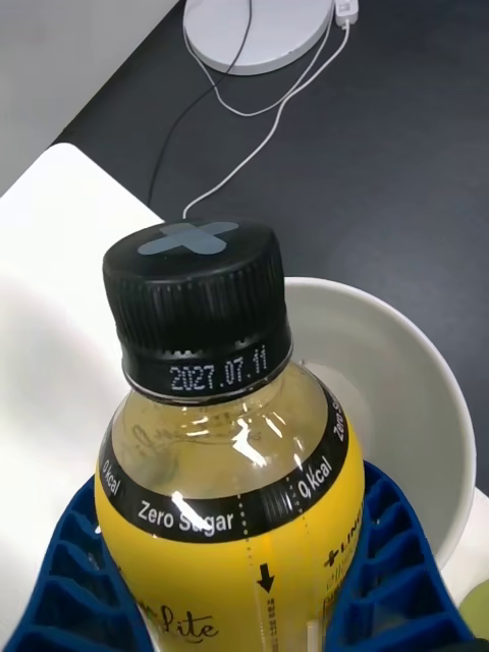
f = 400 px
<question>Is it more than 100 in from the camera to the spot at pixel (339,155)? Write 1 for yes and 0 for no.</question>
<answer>0</answer>
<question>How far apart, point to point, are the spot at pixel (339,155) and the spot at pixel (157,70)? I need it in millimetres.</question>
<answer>854</answer>
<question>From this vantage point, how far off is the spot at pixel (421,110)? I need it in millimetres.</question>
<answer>1327</answer>
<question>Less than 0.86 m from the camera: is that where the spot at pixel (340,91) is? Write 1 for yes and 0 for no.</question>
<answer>0</answer>
